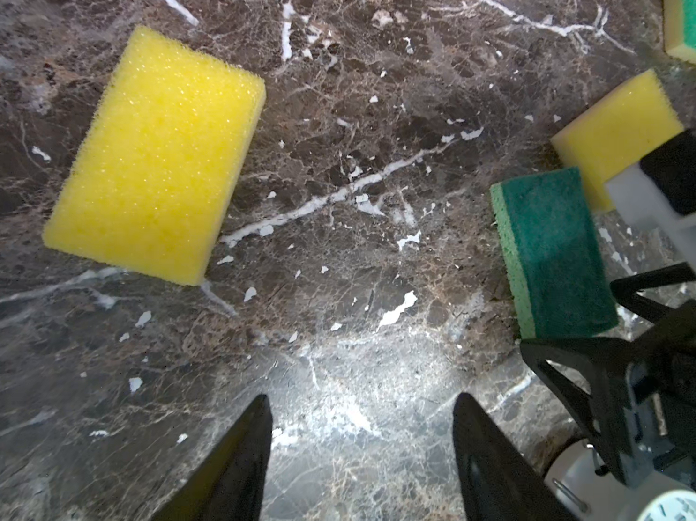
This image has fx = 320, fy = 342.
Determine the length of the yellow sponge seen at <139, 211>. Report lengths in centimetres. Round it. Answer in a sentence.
The real-world length of the yellow sponge seen at <139, 211> comes to approximately 11 centimetres.
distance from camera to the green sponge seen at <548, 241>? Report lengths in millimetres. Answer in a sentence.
In this image, the depth of the green sponge seen at <548, 241> is roughly 223 millimetres.
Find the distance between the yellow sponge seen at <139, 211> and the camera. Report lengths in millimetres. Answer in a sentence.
The camera sees the yellow sponge seen at <139, 211> at a depth of 157 millimetres.
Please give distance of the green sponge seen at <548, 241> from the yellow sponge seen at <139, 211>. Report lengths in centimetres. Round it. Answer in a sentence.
The Euclidean distance from the green sponge seen at <548, 241> to the yellow sponge seen at <139, 211> measures 25 centimetres.
